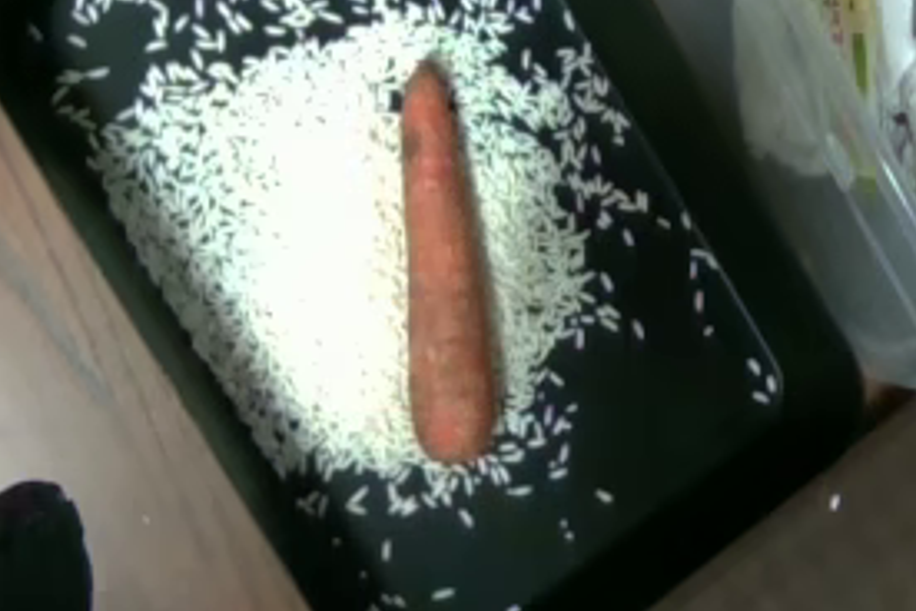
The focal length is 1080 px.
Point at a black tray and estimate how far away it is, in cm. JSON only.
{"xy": [701, 446], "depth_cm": 38.6}
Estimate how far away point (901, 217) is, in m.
0.318
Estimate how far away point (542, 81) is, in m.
0.386
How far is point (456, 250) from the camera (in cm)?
34.6
